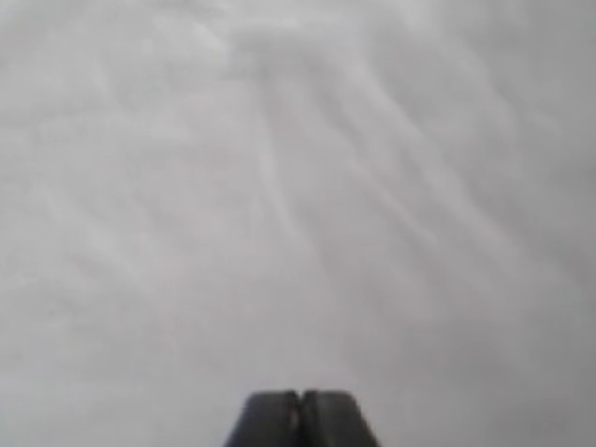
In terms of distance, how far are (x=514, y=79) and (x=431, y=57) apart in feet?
0.061

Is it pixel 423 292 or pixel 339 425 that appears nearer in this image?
pixel 339 425

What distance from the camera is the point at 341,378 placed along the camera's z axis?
18.4 cm

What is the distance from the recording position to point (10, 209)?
0.194 meters

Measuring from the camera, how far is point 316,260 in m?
0.191

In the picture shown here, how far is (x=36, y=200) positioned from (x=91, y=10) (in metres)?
0.045

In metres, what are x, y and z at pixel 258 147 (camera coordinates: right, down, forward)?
(-0.008, -0.016, 0.197)

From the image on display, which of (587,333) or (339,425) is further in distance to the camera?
(587,333)

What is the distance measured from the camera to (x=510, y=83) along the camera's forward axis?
20.2 cm

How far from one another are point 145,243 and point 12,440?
0.151 feet

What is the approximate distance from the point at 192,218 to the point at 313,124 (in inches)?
1.29

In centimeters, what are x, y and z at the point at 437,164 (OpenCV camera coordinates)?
(3.0, -1.3, 19.6)

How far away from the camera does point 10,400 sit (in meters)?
0.183

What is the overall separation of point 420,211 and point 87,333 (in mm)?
73

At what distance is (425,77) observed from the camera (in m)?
0.202

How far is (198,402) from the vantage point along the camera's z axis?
0.182m

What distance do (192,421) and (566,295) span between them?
0.260ft

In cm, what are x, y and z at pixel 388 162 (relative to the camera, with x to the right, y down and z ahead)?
(1.9, -1.3, 19.6)

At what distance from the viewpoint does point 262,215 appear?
0.634 ft

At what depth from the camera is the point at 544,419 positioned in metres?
0.181

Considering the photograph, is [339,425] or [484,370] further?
[484,370]
